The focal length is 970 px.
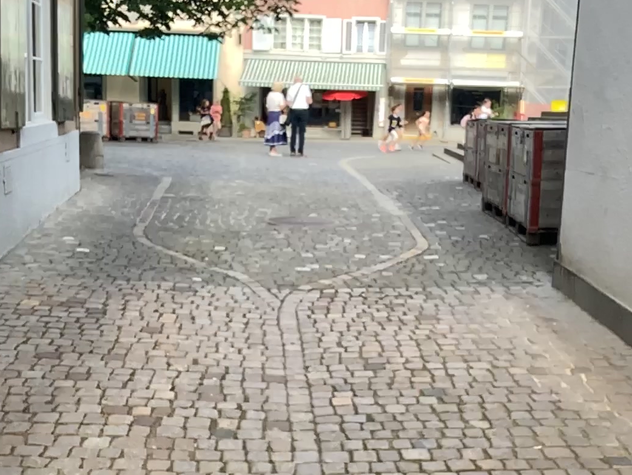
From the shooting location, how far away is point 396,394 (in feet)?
13.7

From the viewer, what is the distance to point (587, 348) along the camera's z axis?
195 inches

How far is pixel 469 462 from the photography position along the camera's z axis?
345cm

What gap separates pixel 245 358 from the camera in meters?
4.65
